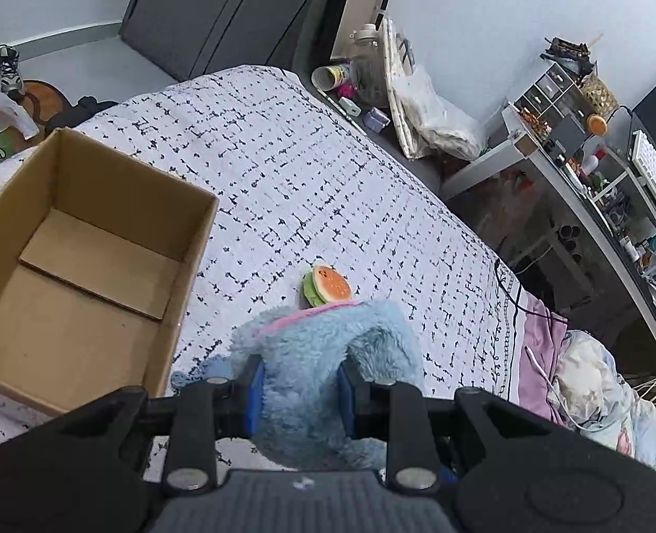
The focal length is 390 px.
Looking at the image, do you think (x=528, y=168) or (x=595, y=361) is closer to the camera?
(x=595, y=361)

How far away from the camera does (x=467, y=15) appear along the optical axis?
2.929 feet

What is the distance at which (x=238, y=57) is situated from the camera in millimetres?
1200

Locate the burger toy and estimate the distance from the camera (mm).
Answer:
(327, 284), 388 mm

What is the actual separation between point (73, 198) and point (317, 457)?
29.5 cm

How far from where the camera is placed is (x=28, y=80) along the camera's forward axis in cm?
86.4

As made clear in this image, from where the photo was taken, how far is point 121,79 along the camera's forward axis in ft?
3.724

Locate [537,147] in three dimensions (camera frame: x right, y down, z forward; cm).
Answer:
(39.7, -22.2, 63.6)

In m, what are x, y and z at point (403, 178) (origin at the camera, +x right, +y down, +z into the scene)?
(0.139, -0.161, 0.694)

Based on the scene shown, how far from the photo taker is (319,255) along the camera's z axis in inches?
17.99

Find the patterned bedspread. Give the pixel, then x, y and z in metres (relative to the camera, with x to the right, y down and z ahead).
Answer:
[306,174], at (-0.030, -0.130, 0.541)

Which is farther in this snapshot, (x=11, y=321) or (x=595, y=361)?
(x=595, y=361)

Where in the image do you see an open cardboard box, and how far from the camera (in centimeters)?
(64,263), 27.3 centimeters

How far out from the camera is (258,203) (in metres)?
0.445

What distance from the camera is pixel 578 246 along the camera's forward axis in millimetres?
991

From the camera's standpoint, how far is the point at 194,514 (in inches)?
1.91

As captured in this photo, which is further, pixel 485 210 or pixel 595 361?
pixel 485 210

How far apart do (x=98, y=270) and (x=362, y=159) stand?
48.4 centimetres

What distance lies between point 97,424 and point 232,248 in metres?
0.324

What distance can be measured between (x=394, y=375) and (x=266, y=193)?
353mm
